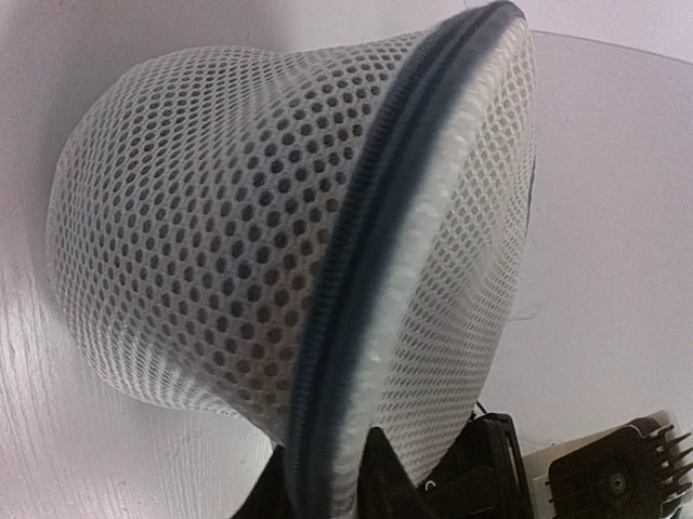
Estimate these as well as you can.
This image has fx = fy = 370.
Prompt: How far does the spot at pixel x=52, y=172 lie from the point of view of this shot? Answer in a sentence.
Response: The spot at pixel x=52, y=172 sits about 104 millimeters away.

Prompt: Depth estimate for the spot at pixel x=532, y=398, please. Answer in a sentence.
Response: The camera is 691 millimeters from the spot at pixel x=532, y=398.

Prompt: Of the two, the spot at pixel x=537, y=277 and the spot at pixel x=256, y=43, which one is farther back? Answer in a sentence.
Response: It would be the spot at pixel x=537, y=277.

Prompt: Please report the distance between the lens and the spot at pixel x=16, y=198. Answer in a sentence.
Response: The spot at pixel x=16, y=198 sits about 93 millimeters away.

